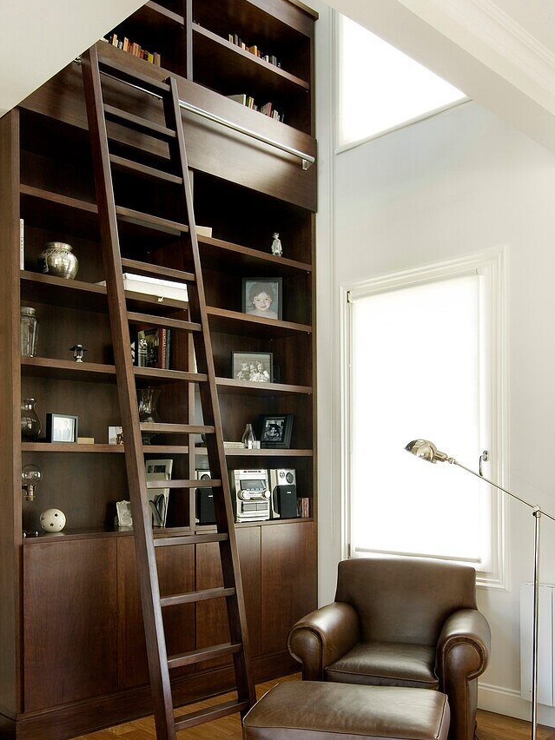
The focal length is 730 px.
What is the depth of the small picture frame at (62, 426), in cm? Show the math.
Endpoints: (46, 428), (78, 428)
Physical span ≈ 15.0 cm
Apparent span = 78 - 46 = 32 px
Depth = focal length * physical span / apparent span = 730 * 15.0 / 32 = 342.2 cm
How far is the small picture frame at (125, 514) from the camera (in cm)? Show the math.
Endpoints: (122, 500), (125, 530)
Physical span ≈ 15.0 cm
Apparent span = sqrt((125 - 122)^2 + (530 - 500)^2) = 30 px
Depth = focal length * physical span / apparent span = 730 * 15.0 / 30 = 365.0 cm
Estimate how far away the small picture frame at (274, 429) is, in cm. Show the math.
Endpoints: (275, 415), (275, 448)
Physical span ≈ 20.4 cm
Apparent span = 448 - 415 = 33 px
Depth = focal length * physical span / apparent span = 730 * 20.4 / 33 = 451.3 cm
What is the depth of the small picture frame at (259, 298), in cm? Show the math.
Endpoints: (266, 278), (266, 318)
Physical span ≈ 24.1 cm
Apparent span = 318 - 278 = 40 px
Depth = focal length * physical span / apparent span = 730 * 24.1 / 40 = 439.8 cm
